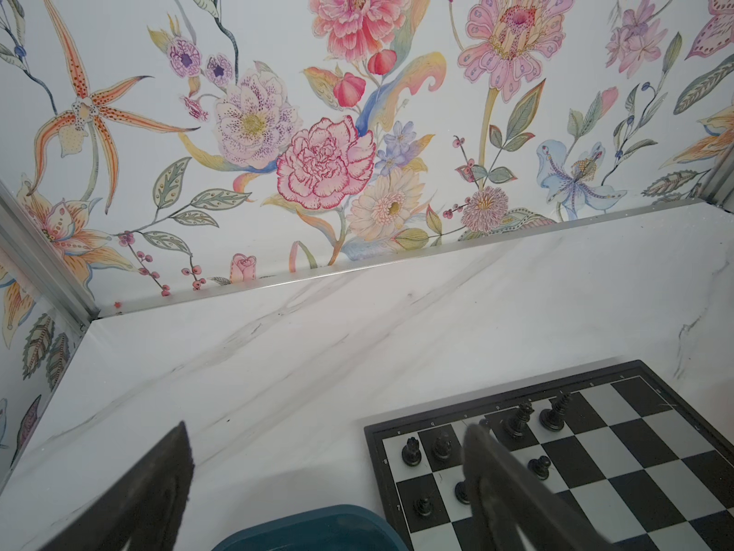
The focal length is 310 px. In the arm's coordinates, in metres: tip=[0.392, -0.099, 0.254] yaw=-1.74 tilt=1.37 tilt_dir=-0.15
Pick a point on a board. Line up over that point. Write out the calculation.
Board: pixel (663, 486)
Spot straight below the gripper: below the picture
Offset right in the picture ≈ 0.267 m
Offset up in the picture ≈ 0.053 m
Picture right, in the arm's axes = (cos(yaw), sin(yaw)) = (cos(-1.74), sin(-1.74)) = (-0.168, -0.986)
Picture up, in the arm's axes = (-sin(yaw), cos(yaw)) = (0.986, -0.168)
Move = offset right × picture right + offset up × picture up = 0.267 × (-0.168, -0.986) + 0.053 × (0.986, -0.168) = (0.007, -0.272) m
Target = tip + move = (0.392, -0.099) + (0.007, -0.272) = (0.399, -0.371) m
Length of the move = √(0.007² + (-0.272)²) = 0.272 m
Lined up before moving (within 0.02 m)? 0.272 ≥ 0.02, so no
